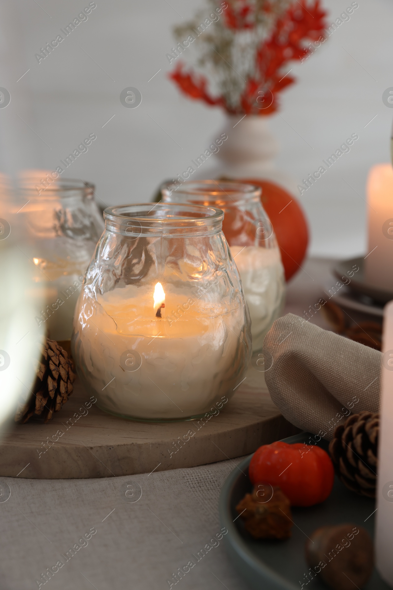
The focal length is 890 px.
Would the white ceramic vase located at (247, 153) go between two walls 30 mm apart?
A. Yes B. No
B
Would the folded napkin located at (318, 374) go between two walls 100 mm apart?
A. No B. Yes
B
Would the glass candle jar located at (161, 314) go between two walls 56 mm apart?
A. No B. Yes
A
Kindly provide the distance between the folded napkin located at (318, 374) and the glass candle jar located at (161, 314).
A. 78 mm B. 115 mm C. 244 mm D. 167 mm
A
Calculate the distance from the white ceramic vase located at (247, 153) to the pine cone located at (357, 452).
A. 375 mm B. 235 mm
A
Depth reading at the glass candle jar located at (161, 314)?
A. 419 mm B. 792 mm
A
